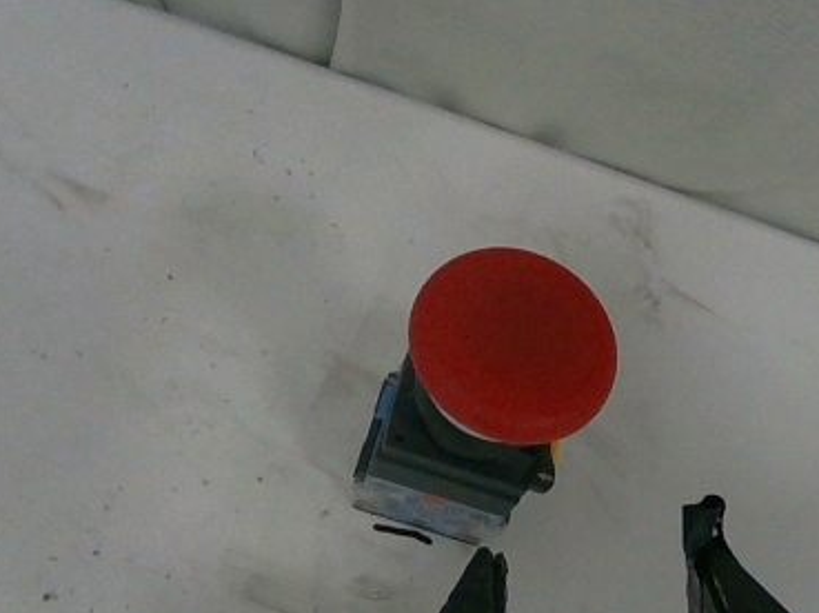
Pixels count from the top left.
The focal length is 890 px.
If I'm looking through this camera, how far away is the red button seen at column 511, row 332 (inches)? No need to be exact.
Depth: 6 inches.

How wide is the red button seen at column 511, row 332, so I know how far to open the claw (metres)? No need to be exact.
Probably around 0.04 metres.

